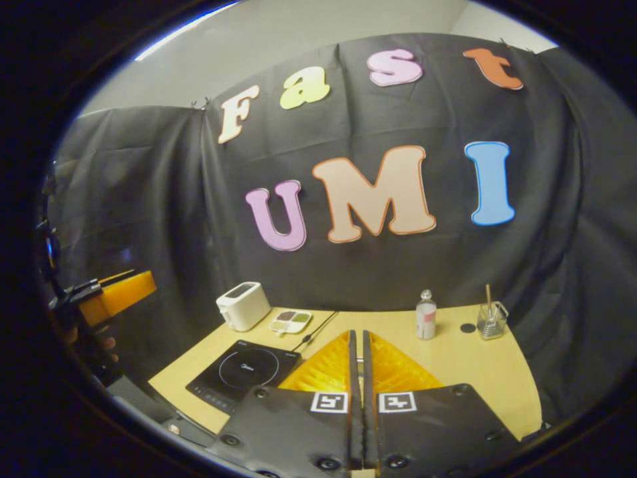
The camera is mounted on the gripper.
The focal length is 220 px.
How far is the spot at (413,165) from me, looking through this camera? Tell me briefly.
From where the picture was taken, the spot at (413,165) is about 57.7cm away.
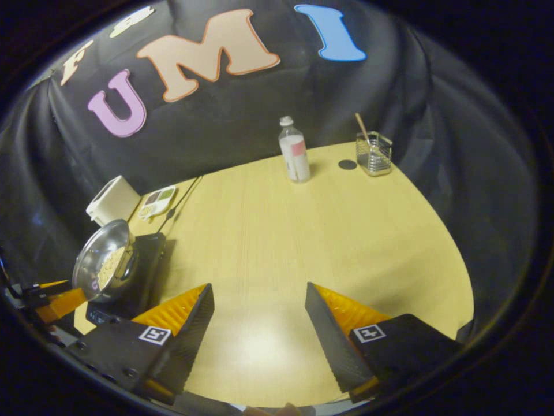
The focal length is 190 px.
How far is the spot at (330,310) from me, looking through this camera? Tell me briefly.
From where the picture was taken, the spot at (330,310) is about 10.0cm away.
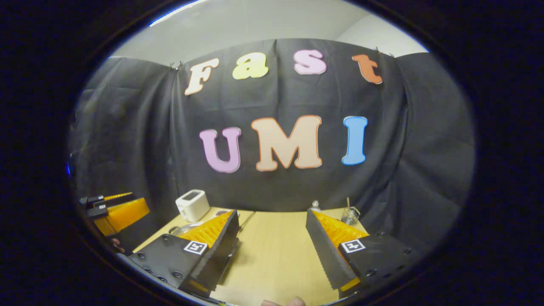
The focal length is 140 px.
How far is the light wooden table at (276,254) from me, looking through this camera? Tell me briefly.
From where the picture was taken, the light wooden table at (276,254) is about 45.9cm away.
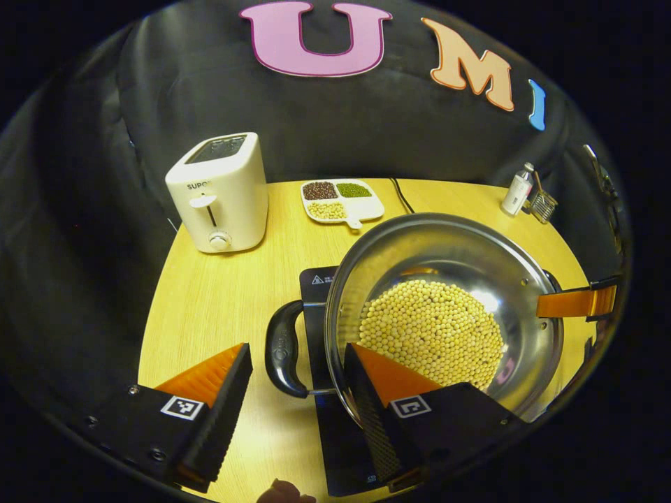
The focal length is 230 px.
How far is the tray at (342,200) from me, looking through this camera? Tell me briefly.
From where the picture was taken, the tray at (342,200) is about 42.6cm away.
